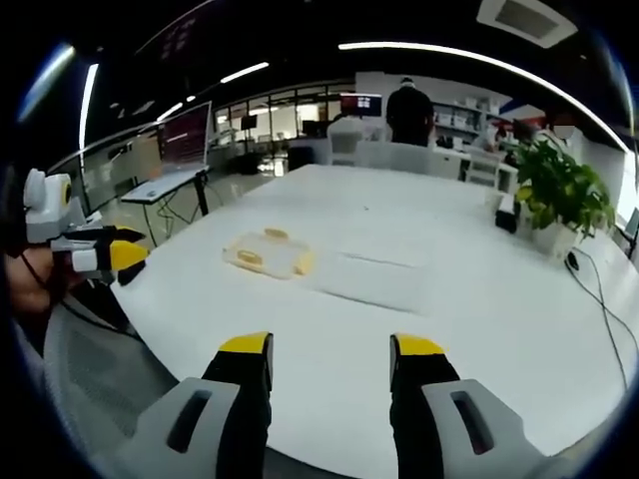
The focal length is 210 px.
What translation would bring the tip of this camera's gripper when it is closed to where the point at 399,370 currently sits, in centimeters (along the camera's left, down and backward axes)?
(-1.8, -0.4, 5.7)

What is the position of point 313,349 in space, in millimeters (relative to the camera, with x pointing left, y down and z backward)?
(18, 133, -240)

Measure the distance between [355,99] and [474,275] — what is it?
11.273ft

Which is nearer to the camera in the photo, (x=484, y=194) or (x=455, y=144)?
(x=484, y=194)

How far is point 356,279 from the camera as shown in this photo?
1.151 feet

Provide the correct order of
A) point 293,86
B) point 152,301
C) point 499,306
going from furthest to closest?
point 293,86
point 152,301
point 499,306

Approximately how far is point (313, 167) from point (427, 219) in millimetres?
837

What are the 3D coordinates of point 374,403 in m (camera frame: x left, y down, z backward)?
(-0.051, 0.171, -0.174)

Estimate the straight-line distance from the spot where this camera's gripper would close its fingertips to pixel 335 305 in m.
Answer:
0.18

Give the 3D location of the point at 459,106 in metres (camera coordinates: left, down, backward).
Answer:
(-3.457, -3.579, -3.840)

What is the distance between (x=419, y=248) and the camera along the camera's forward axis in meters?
0.42

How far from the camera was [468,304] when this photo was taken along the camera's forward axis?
27.8 cm

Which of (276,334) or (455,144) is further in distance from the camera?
(455,144)

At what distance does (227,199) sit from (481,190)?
353.2 cm

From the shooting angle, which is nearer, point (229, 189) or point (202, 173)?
point (202, 173)

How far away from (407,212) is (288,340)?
49.2cm

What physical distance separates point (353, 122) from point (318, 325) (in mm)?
2608

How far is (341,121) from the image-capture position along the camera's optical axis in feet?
7.69

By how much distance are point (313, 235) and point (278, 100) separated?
20.667 feet

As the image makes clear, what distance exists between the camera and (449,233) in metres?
0.47

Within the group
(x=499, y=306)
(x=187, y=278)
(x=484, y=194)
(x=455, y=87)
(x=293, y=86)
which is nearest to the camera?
(x=499, y=306)

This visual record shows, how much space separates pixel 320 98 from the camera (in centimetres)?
497.3

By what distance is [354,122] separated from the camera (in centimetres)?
229.5

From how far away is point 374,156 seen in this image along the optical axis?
113.5cm

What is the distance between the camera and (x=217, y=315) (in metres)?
0.28

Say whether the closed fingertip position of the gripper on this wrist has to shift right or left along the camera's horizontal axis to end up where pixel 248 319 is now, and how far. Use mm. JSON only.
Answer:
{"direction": "left", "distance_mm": 127}

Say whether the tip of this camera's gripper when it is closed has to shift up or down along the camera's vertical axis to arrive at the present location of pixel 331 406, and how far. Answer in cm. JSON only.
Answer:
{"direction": "down", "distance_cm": 11.7}
